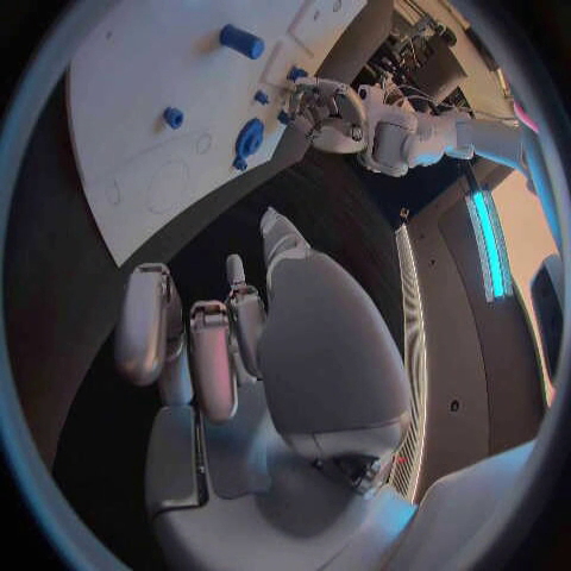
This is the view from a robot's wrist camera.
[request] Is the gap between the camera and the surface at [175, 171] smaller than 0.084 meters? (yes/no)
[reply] No
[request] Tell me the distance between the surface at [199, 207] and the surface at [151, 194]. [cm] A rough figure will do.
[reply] Approximately 14 centimeters
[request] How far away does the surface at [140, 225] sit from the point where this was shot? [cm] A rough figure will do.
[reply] Approximately 15 centimeters
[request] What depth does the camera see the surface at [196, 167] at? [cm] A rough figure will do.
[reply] Approximately 18 centimeters
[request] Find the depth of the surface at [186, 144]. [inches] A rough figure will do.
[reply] Approximately 5 inches
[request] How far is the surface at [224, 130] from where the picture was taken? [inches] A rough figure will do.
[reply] Approximately 7 inches
